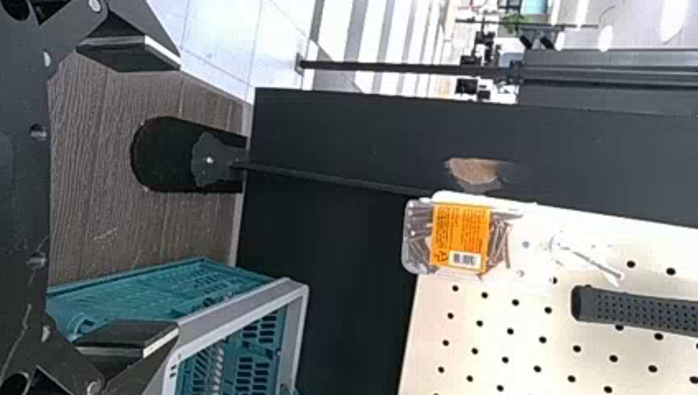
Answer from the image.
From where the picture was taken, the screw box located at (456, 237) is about 28.4 centimeters away.
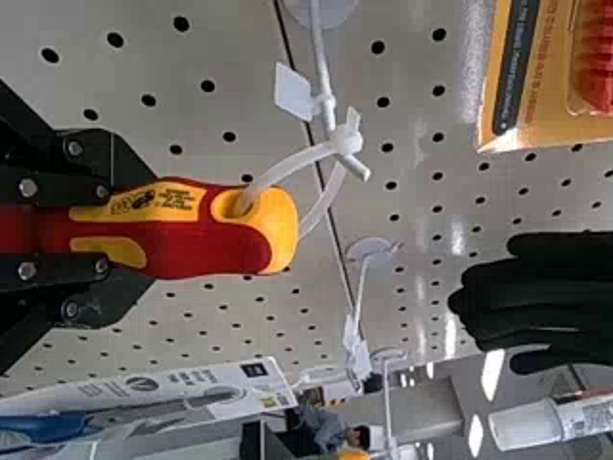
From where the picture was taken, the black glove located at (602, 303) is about 21.1 centimeters away.
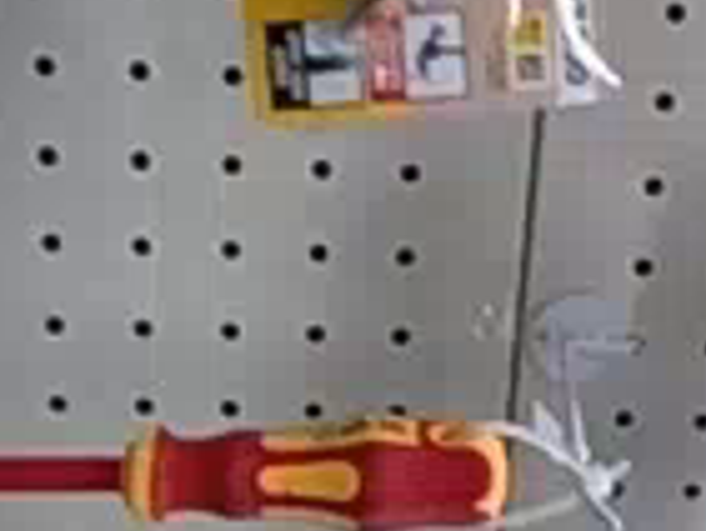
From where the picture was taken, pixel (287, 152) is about 35.9 centimeters away.
